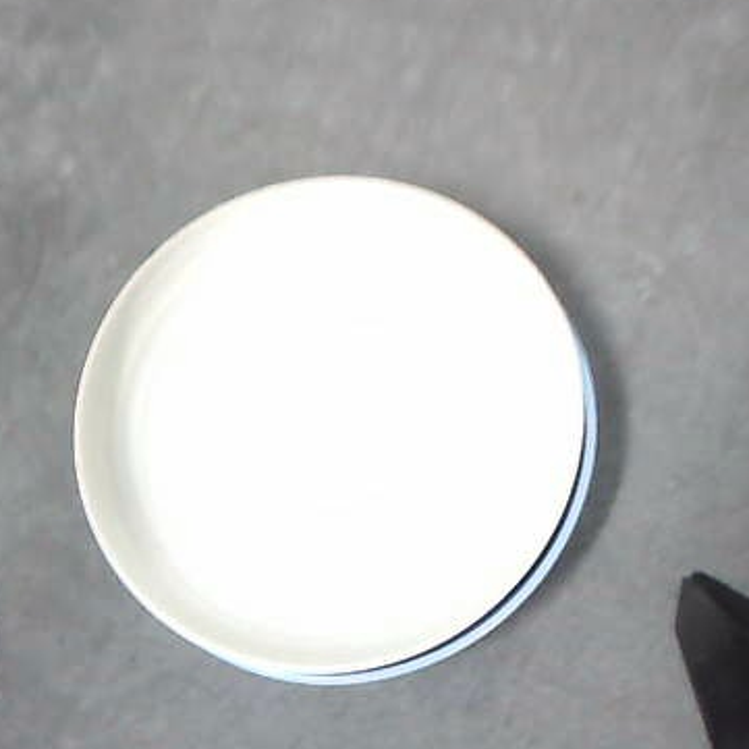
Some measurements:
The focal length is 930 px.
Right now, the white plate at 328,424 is 27.6cm from the gripper tips.
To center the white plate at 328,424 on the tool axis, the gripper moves 0.3cm to the left and 8.9cm down.
